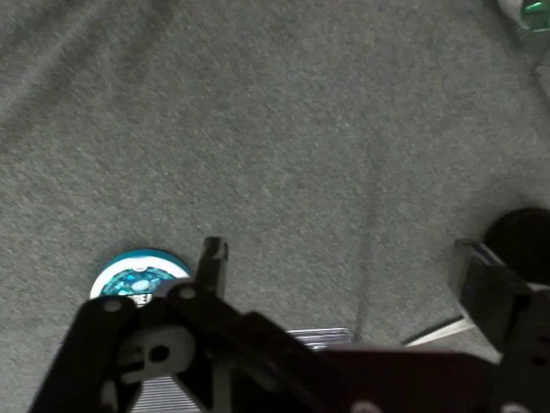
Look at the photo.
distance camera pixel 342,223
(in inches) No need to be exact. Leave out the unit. 14
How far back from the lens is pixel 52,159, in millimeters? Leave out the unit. 277
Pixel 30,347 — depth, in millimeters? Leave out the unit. 325
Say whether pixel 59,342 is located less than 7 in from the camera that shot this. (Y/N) N
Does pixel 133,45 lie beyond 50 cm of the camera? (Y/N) N
